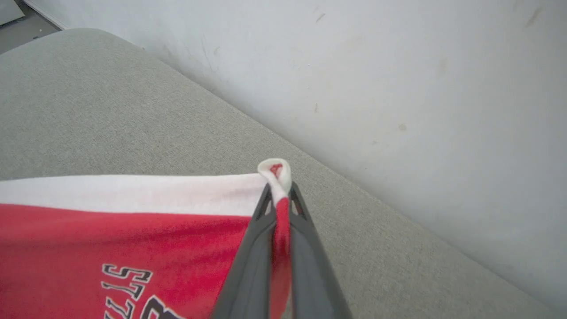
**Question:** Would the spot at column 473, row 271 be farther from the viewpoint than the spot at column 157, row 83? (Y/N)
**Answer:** N

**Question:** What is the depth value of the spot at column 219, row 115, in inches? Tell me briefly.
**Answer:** Close to 12.6 inches.

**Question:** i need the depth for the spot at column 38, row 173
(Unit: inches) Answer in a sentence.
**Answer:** It's 8.8 inches away.

